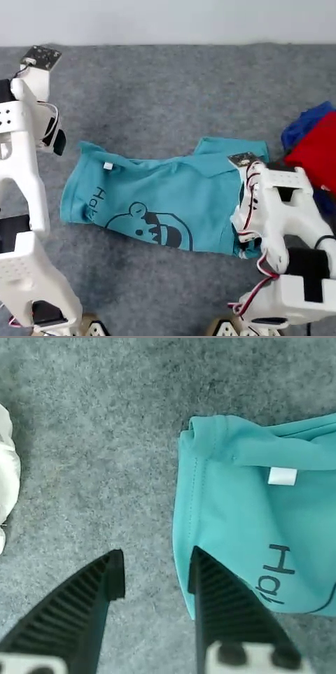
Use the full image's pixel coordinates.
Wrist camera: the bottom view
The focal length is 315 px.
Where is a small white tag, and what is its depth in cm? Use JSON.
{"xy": [282, 476], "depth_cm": 19.2}
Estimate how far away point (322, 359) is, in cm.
18.8
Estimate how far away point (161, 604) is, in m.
0.233
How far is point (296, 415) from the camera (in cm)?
19.6
